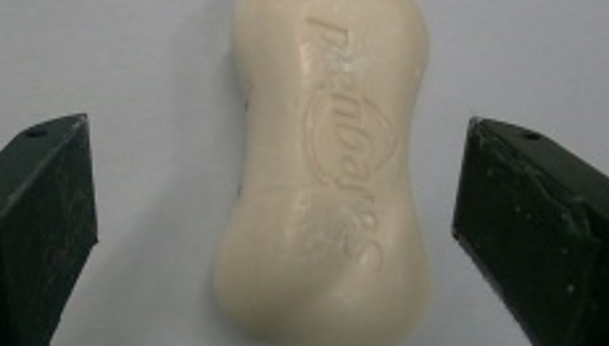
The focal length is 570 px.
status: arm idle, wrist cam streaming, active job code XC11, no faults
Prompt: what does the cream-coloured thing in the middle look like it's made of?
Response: It looks like it's made of solid soap.

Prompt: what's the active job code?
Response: XC11

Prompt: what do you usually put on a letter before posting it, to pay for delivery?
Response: A postage stamp

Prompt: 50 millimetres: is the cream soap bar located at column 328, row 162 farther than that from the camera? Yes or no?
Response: yes

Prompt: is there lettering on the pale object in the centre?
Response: Yes, there's lettering on it.

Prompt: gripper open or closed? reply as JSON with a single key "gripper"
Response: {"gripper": "open"}

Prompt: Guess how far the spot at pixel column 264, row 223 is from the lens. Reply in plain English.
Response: The estimated depth of the spot at pixel column 264, row 223 from the camera is 129 millimetres.

